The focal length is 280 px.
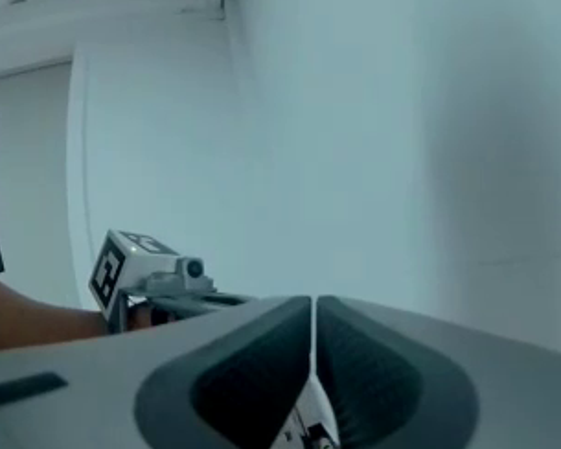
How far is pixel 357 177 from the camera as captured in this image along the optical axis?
0.636m

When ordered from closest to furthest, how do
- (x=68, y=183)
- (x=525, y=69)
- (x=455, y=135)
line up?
(x=525, y=69)
(x=455, y=135)
(x=68, y=183)

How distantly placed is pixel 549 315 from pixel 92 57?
200.8 centimetres

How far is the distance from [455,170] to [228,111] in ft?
4.209

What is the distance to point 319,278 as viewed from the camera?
0.960 metres

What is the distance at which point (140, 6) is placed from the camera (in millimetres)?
1284

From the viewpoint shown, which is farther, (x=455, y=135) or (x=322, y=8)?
(x=322, y=8)

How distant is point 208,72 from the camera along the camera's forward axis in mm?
1403

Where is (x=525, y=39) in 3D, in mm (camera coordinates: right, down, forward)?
(283, -199, 203)

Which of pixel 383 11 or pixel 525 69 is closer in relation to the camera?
pixel 525 69

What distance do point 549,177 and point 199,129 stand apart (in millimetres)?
1407

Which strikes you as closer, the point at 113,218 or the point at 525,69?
the point at 525,69

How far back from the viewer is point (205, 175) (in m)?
1.339

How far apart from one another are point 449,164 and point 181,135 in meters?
1.276

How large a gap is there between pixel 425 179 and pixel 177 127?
1.256 meters

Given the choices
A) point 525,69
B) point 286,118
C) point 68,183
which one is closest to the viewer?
point 525,69

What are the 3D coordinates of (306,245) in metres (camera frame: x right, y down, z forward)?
(0.091, 0.076, 1.002)

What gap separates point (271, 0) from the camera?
880 millimetres

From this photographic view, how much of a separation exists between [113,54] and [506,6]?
1.781m

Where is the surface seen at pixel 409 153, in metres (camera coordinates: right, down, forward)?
(0.233, -0.122, 0.459)

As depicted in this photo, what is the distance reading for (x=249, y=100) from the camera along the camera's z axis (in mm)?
1327

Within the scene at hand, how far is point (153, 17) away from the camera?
135.6 centimetres

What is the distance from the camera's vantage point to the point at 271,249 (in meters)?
1.351
